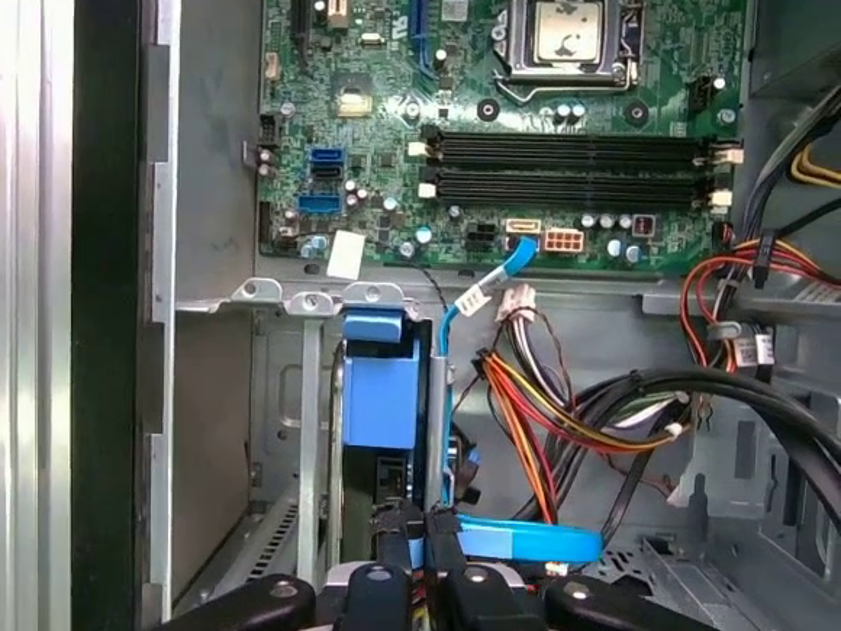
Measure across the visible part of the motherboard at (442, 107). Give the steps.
True span ≈ 24.8 cm
Opposite edges: (262, 101), (740, 118)
Span in the image = √((740 - 262)² + (118 - 101)²) = 478 px
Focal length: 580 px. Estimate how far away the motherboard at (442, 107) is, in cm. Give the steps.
Distance from the camera = focal length · true span / span in the image = 580 · 24.8 / 478 = 30.1 cm
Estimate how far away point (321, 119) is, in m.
0.306
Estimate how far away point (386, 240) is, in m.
0.306
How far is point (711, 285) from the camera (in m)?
0.295
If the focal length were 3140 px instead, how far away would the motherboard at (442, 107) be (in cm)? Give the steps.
Distance from the camera = focal length · true span / span in the image = 3140 · 24.8 / 478 = 162.9 cm
